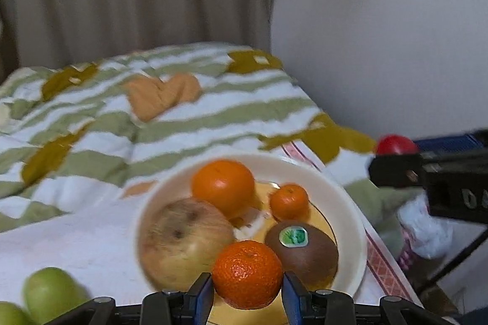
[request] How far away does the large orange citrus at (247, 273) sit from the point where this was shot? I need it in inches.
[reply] 5.3
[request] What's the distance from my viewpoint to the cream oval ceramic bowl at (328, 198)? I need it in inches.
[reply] 11.9
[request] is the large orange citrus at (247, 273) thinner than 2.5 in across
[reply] yes
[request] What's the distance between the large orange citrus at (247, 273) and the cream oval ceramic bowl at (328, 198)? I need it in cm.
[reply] 18.7
